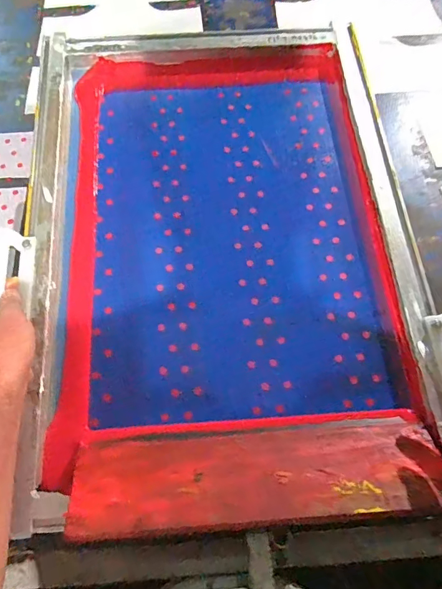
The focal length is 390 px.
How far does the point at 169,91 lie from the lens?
25.98 inches

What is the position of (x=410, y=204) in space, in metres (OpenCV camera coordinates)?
(0.310, -0.148, 0.656)

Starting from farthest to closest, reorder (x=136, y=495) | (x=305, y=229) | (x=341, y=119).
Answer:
(x=341, y=119)
(x=305, y=229)
(x=136, y=495)

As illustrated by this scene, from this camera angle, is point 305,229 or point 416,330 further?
point 305,229

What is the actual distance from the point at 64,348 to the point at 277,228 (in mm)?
340

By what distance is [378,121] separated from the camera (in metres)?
0.632

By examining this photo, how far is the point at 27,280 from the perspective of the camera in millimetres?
497

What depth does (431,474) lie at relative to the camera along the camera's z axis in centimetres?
42.2

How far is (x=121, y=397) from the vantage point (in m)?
0.483

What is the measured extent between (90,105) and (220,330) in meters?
0.438

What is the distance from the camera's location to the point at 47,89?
61.7 centimetres

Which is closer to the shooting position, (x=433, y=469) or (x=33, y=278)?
(x=433, y=469)

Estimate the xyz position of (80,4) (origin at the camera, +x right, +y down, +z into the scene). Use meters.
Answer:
(-0.311, -0.641, 0.853)

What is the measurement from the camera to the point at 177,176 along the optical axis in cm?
60.1

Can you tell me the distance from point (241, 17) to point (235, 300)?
64.7 cm

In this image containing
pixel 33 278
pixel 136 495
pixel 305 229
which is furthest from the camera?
pixel 305 229

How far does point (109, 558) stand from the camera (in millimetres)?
419

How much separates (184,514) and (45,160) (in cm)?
50.5

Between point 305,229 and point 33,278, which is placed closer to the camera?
point 33,278

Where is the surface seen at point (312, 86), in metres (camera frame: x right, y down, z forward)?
(0.156, -0.359, 0.684)

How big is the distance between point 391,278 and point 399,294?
1.04 inches

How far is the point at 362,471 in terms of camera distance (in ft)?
1.402

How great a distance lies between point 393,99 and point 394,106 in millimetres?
16
